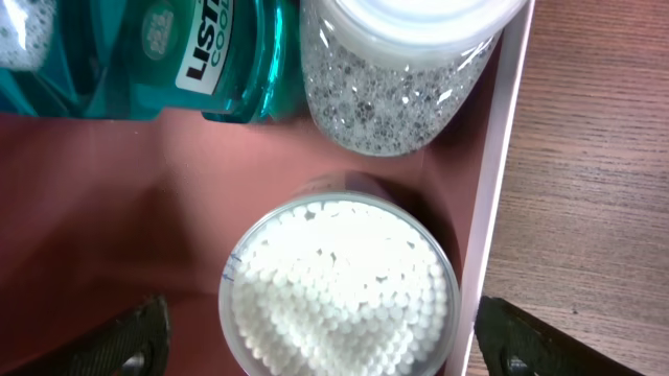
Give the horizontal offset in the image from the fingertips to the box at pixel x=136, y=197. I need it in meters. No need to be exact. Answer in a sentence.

To line the gripper up with the box at pixel x=136, y=197, it needs to move 0.11m left.

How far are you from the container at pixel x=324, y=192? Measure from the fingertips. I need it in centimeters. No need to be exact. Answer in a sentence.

Measured from the fingertips, the container at pixel x=324, y=192 is 4cm away.

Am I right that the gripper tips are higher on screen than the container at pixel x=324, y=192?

No.

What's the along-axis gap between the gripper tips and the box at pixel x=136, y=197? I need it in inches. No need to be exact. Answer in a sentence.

Looking down the gripper's axis, the fingertips are behind the box at pixel x=136, y=197 by 4in.

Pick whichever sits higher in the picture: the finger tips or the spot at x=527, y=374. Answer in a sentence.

In the picture, the finger tips appear higher than the spot at x=527, y=374.

